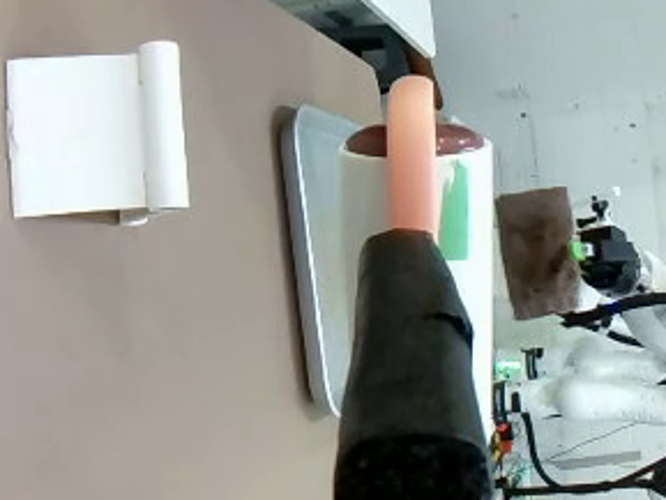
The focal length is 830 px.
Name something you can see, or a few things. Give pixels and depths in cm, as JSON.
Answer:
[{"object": "lint roller", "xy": [404, 395], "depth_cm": 9.8}, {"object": "white folded card stand", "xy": [95, 134], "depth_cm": 51.6}]

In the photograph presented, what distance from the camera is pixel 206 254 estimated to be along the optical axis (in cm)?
73.6

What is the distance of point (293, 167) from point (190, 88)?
18.9cm

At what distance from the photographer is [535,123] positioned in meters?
3.856

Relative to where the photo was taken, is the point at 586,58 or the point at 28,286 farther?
the point at 586,58

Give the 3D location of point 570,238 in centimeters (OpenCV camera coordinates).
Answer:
(29.9, -1.7, 102.2)

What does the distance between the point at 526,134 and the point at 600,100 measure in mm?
390

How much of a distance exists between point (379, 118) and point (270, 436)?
639 mm

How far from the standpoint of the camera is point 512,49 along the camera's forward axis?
153.49 inches

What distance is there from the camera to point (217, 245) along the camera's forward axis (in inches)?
29.79

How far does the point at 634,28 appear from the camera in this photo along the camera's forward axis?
11.986ft

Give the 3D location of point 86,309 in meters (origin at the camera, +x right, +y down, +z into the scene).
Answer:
(-0.173, 0.040, 0.564)

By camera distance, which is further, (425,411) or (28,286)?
(28,286)

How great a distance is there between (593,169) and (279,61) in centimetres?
308.1

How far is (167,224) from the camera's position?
0.678 m

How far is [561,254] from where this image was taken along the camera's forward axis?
1023 mm

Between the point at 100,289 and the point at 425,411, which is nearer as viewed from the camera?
the point at 425,411

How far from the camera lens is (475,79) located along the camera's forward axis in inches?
156.39
